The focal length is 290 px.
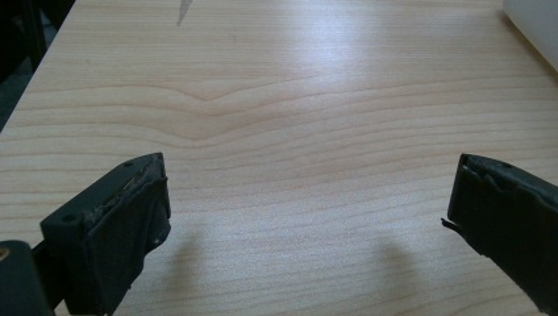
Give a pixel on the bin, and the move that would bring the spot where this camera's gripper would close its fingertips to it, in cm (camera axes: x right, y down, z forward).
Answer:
(534,26), offset (17.1, -10.0, 8.7)

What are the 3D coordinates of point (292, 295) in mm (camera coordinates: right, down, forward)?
(5, 54, 112)

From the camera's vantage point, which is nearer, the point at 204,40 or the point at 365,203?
the point at 365,203

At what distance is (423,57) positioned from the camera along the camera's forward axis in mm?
202

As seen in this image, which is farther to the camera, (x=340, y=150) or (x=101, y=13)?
(x=101, y=13)

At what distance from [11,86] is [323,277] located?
141.9cm

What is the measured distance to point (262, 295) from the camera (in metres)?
0.112

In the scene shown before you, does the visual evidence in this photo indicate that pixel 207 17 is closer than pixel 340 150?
No

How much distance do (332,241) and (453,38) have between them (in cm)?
19.3

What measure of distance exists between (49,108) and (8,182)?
0.047 m

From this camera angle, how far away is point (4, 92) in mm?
1036

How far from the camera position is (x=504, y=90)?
187mm

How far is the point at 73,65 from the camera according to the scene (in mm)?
180

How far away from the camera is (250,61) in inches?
7.52

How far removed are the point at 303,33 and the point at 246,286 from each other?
17.6cm

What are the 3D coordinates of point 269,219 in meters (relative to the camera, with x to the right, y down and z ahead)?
(-0.005, 0.028, 0.130)

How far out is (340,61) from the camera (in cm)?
19.6

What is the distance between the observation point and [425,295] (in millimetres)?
114
